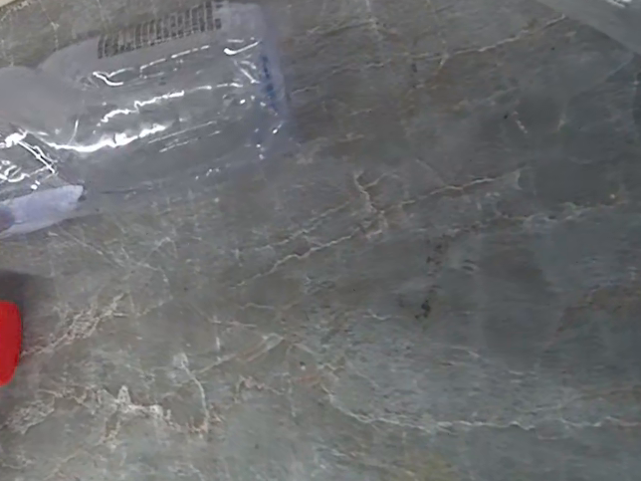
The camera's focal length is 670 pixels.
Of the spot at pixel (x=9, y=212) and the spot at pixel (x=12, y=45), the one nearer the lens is the spot at pixel (x=9, y=212).
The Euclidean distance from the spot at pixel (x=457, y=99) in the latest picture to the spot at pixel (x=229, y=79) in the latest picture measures 8.6 cm.
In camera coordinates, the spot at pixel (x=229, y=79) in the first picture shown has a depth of 20.5 cm.
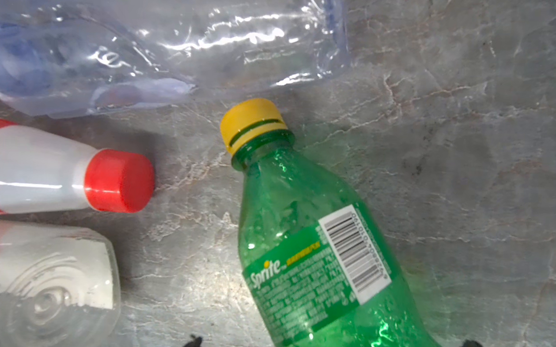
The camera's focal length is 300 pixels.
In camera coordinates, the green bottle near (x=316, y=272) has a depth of 10.1 cm.
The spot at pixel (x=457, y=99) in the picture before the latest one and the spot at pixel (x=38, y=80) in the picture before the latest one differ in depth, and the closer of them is the spot at pixel (x=38, y=80) in the picture before the latest one.
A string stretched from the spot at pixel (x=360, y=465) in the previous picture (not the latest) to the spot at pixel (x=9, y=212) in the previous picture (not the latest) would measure 14.2 cm.
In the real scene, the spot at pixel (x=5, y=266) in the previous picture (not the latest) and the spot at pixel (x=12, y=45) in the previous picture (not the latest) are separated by 9.2 cm, point to point.
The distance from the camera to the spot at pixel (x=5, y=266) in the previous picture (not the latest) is 25.4 cm.
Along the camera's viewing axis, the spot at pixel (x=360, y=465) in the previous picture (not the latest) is 23.8 cm out.
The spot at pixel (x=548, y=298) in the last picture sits 12.6 cm from the camera.
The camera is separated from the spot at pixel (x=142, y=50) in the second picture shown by 13.1 cm.
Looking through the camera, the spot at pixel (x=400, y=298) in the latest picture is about 10.4 cm away.
